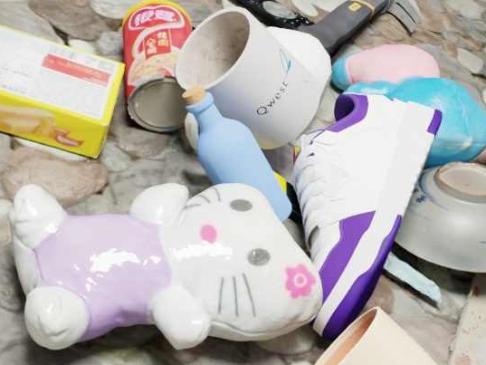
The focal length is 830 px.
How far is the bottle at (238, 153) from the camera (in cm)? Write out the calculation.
Endpoints: (191, 87), (285, 221)
True size: about 13.3 cm
Size in pixels = sqrt((285 - 191)^2 + (221 - 87)^2) = 164 px
Distance from the camera = focal length * true size / size in pixels = 830 * 13.3 / 164 = 67.3 cm
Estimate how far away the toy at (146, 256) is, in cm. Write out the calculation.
Endpoints: (17, 273), (315, 269)
True size: about 21.0 cm
Size in pixels = sqrt((315 - 17)^2 + (273 - 269)^2) = 298 px
Distance from the camera = focal length * true size / size in pixels = 830 * 21.0 / 298 = 58.5 cm
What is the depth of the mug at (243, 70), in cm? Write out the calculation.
Endpoints: (195, 27), (314, 117)
True size: about 12.9 cm
Size in pixels = sqrt((314 - 195)^2 + (117 - 27)^2) = 149 px
Distance from the camera = focal length * true size / size in pixels = 830 * 12.9 / 149 = 71.9 cm
